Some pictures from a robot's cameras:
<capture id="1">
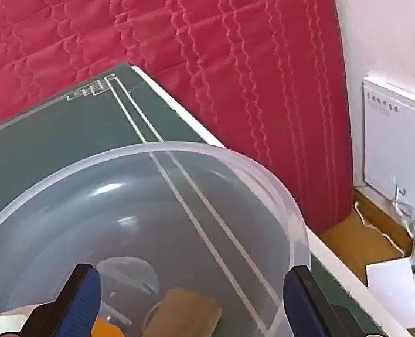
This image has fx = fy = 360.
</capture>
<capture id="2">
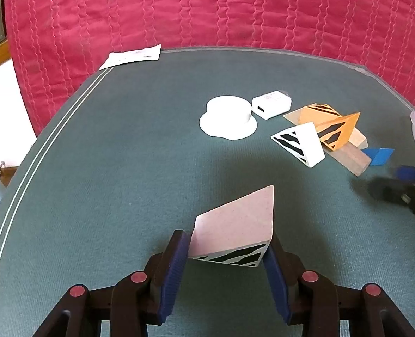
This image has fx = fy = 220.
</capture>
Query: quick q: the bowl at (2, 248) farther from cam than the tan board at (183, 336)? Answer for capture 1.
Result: Yep.
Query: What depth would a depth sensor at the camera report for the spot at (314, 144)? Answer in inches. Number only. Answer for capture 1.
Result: 35.2
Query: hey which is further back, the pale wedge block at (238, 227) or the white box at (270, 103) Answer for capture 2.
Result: white box
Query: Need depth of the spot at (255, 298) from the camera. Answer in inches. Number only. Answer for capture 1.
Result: 7.1
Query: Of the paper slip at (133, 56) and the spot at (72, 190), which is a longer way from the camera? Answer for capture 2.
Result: paper slip at (133, 56)
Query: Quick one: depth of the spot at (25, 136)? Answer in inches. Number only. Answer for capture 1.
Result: 17.7
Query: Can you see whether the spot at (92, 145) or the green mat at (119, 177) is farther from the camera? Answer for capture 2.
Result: spot at (92, 145)
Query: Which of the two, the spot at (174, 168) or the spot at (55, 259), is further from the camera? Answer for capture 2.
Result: spot at (174, 168)
